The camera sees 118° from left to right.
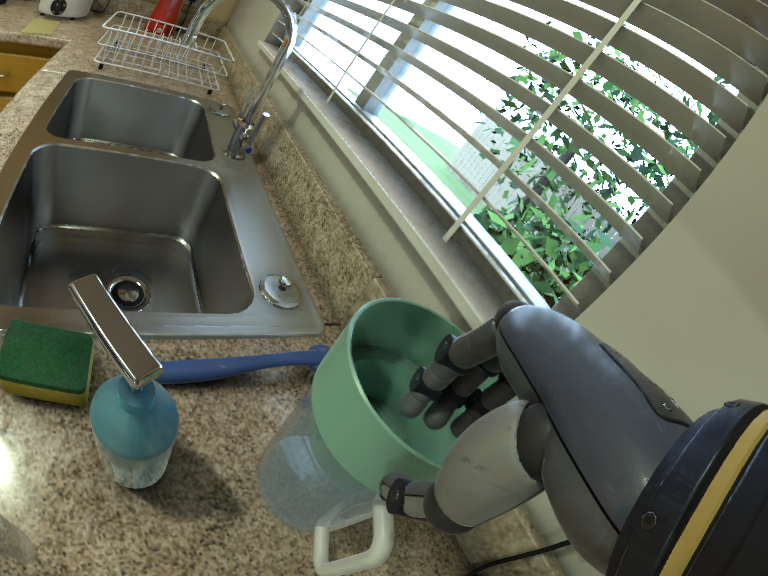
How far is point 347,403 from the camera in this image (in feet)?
0.650

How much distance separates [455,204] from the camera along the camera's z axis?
1.763ft

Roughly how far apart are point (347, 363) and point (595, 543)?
0.162 m

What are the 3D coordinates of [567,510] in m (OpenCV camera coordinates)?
(0.040, 0.049, 0.064)

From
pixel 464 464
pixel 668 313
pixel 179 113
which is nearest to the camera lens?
pixel 464 464

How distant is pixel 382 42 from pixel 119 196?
57.7 cm

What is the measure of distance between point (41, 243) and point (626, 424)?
2.639 feet

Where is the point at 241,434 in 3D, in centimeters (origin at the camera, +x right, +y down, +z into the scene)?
(-14.7, 15.1, 34.4)

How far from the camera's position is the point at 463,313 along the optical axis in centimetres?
40.4

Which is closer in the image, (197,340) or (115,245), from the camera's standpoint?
(197,340)

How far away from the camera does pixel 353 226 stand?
0.581m

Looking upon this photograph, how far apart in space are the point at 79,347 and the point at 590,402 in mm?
382

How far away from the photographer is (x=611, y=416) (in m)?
0.068

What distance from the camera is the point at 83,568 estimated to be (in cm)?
16.0

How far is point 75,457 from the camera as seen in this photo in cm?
22.0

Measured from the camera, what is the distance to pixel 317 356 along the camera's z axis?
43.5cm

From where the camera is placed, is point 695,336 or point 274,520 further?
point 274,520

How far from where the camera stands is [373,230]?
0.547 meters

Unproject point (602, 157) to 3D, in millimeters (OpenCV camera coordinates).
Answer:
(239, -143, 341)

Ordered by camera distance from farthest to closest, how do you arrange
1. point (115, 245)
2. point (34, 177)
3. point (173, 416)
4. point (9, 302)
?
1. point (115, 245)
2. point (34, 177)
3. point (9, 302)
4. point (173, 416)

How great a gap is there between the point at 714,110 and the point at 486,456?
427mm

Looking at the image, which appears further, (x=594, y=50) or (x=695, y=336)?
(x=594, y=50)

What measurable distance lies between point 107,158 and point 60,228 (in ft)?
0.580
